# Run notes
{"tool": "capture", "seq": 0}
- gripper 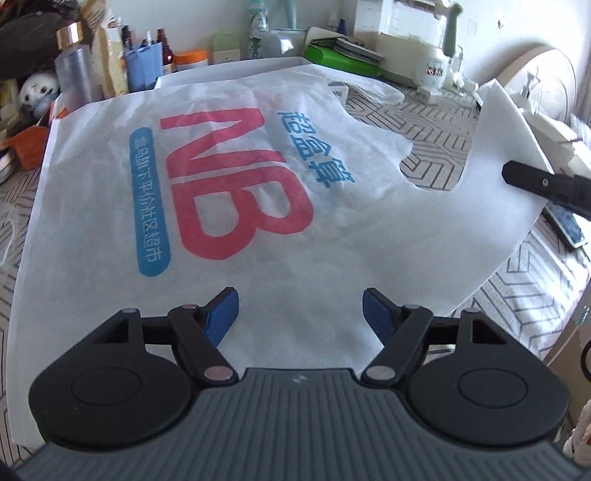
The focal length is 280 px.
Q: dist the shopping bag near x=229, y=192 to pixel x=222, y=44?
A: 43.5 cm
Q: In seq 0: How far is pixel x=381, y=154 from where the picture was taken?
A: 28.9 cm
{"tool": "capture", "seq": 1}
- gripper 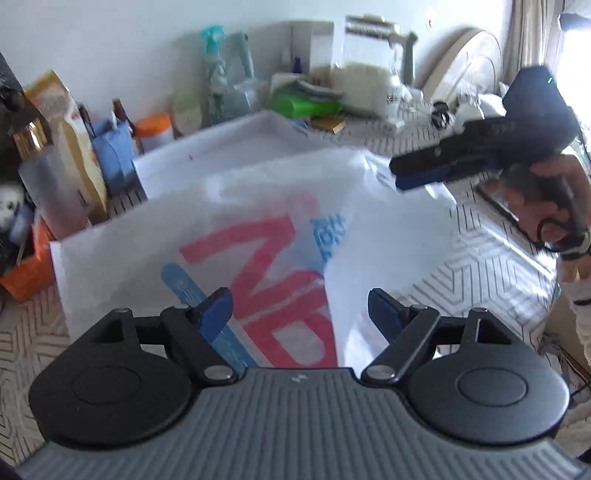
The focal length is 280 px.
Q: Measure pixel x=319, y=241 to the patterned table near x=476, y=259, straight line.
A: 22.1 cm
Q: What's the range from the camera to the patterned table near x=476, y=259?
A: 30.4 cm
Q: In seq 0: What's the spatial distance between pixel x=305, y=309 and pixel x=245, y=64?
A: 43.5 cm
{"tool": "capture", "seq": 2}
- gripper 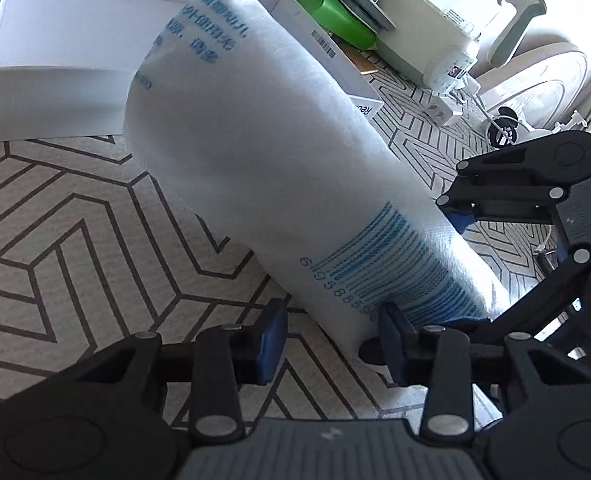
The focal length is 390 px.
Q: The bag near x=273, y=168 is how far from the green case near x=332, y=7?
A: 33.2 cm
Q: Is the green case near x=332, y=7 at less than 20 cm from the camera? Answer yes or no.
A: no
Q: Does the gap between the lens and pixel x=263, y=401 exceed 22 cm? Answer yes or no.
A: no
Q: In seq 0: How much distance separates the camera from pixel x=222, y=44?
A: 46.2 cm
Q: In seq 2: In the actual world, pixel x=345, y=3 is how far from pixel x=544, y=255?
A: 37.1 cm
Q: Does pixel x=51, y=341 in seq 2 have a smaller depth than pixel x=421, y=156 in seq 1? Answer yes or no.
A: yes
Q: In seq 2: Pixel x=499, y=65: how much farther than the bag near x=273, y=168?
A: 31.4 cm
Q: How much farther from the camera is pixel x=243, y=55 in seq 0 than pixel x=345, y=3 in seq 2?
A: 11.1 cm
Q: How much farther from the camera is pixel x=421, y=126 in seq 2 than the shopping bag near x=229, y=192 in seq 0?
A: 19.5 cm
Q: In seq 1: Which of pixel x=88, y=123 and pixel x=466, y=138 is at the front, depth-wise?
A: pixel x=466, y=138
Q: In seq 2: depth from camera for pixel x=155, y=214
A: 17.1 cm
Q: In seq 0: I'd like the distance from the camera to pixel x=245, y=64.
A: 42.1 cm
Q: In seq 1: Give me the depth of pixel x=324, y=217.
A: 25.7 cm
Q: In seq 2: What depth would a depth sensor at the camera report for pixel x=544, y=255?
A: 37.9 cm
